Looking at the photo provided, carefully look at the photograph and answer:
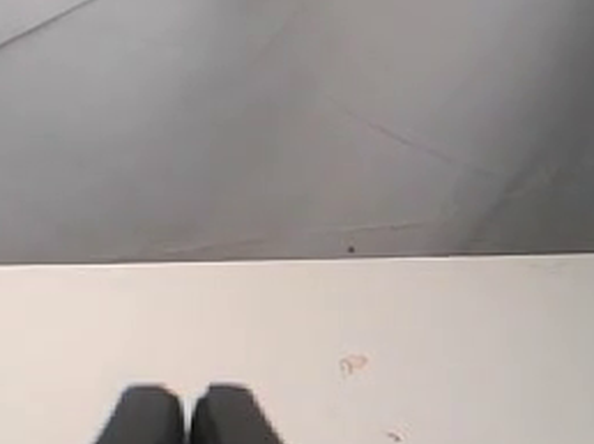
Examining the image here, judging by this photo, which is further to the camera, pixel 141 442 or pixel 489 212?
pixel 489 212

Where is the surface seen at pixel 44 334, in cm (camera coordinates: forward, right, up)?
(62.8, -14.2, -6.4)

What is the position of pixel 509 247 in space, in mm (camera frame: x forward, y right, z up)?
(1031, 186, -22)

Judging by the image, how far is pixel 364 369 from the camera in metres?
0.60

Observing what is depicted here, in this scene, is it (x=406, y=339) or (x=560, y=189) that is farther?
(x=560, y=189)

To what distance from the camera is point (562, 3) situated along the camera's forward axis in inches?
37.12

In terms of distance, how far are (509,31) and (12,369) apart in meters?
0.54

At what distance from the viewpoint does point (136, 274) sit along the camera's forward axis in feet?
2.30

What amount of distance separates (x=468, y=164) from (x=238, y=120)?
201 millimetres

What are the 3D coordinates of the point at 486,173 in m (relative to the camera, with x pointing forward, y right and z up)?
(1.000, 0.161, 0.042)

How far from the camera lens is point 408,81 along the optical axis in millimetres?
960

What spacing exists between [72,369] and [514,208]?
53.0cm

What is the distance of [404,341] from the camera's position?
0.62 metres

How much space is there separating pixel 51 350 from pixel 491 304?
0.822ft

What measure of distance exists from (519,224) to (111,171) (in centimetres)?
35.9

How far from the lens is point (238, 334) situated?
63.1cm

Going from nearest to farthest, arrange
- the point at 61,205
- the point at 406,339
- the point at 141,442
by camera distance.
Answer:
the point at 141,442 → the point at 406,339 → the point at 61,205

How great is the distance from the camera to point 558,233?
1.03 meters

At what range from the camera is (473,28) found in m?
0.95

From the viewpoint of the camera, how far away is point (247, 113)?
96.2cm

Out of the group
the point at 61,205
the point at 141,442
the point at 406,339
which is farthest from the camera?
the point at 61,205

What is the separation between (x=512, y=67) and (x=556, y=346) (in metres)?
0.39
